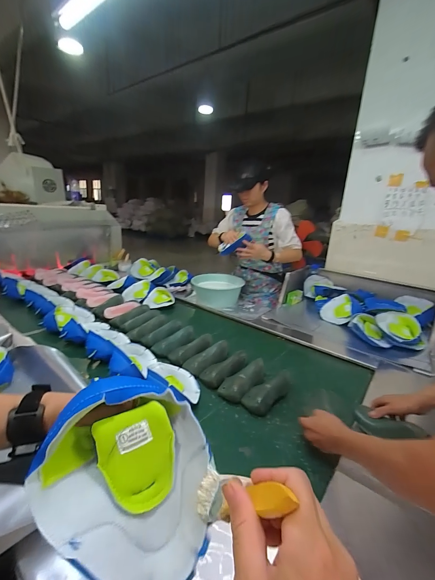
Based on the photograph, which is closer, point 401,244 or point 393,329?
point 393,329

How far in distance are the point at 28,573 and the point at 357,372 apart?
1.007 meters

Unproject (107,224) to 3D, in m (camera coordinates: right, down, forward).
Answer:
(-0.916, -0.550, 2.201)

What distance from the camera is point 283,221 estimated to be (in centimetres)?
153.1

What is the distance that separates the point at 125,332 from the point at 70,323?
0.222m

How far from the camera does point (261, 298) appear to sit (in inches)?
65.40

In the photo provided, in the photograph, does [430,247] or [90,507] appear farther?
[430,247]

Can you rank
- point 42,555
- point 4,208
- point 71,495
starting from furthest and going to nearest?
point 4,208, point 42,555, point 71,495

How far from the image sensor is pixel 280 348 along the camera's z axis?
1.136 m

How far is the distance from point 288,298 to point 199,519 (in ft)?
4.567

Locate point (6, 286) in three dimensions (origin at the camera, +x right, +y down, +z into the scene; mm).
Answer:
(-1227, -18, 1532)

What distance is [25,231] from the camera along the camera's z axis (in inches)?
68.98

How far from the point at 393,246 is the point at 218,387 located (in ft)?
4.378

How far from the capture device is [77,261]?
6.800ft

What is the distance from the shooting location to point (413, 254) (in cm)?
146.1

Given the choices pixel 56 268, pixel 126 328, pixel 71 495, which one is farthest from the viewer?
pixel 56 268

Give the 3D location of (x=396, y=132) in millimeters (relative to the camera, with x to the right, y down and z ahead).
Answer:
(960, -845, 1413)

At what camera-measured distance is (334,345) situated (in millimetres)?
1198

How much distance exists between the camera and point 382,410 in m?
0.675

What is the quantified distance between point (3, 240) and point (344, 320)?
6.917 feet

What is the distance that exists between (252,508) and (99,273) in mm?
1942

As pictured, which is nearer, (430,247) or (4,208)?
(430,247)

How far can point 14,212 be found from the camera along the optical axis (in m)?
1.717
